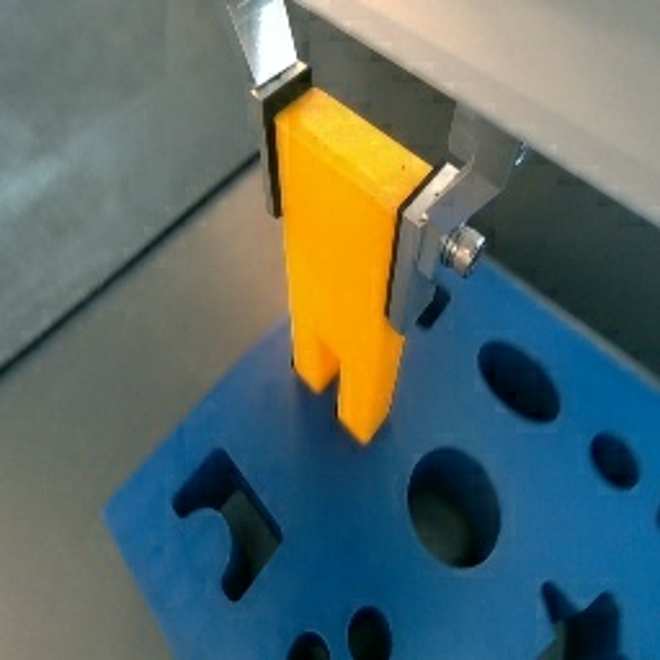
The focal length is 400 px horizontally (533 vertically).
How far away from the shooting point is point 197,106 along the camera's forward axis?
353 mm

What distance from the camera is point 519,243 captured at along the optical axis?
0.972ft

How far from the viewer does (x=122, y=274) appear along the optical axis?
0.318 m

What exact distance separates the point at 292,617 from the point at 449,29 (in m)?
0.165

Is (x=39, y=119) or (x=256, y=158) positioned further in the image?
(x=256, y=158)

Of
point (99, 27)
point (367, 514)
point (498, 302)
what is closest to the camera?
point (367, 514)

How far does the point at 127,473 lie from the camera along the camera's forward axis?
0.248 metres

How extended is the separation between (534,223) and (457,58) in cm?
24.6

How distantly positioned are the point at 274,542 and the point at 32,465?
0.161 m

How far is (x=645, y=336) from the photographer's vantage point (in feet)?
0.851

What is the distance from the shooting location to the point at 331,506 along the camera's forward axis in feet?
0.611

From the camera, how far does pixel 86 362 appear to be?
284mm

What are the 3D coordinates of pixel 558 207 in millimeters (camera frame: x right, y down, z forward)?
(161, -63, 272)

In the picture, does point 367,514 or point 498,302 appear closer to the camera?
point 367,514

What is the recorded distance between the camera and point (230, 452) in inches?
7.83

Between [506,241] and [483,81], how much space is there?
255 millimetres

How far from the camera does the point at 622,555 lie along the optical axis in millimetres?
173

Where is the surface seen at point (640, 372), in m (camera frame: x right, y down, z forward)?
(0.212, 0.021, 0.265)

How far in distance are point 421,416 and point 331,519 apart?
0.197 feet

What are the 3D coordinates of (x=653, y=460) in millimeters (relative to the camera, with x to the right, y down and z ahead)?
(159, 47, 191)

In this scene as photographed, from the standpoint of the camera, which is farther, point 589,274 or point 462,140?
point 589,274

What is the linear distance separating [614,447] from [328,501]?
14.5 cm

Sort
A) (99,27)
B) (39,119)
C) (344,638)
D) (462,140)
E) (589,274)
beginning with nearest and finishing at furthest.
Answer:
(462,140)
(344,638)
(589,274)
(39,119)
(99,27)
